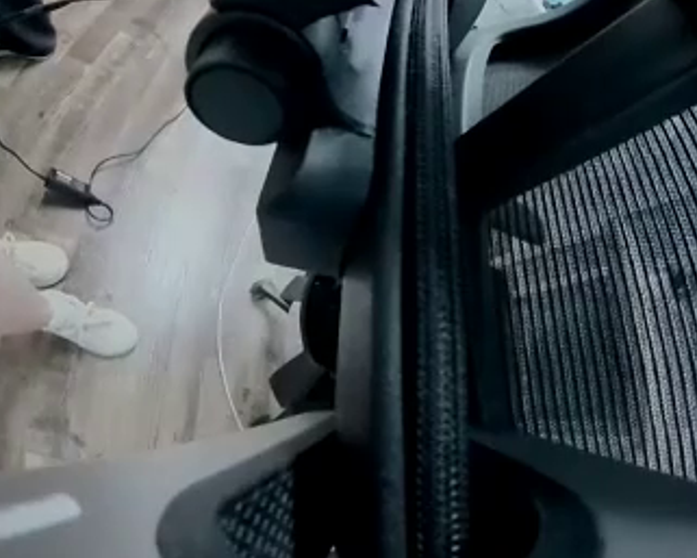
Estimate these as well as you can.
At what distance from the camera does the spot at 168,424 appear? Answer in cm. 81.7 cm.
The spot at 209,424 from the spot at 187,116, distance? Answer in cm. 99.5 cm.
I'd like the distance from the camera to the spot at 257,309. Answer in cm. 104.7 cm.
